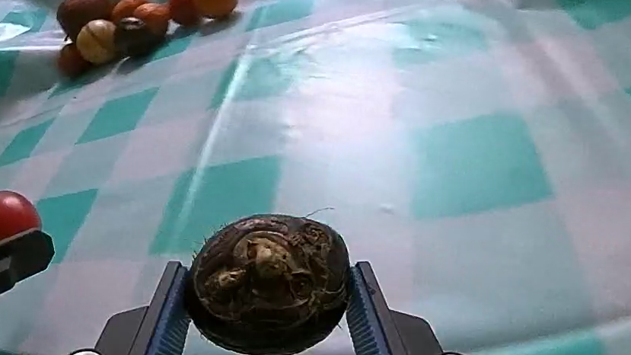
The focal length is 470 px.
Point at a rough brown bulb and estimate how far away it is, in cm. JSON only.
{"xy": [267, 294], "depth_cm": 10.3}
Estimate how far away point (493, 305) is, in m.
0.13
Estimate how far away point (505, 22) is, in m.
0.24
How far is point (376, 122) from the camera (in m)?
0.22
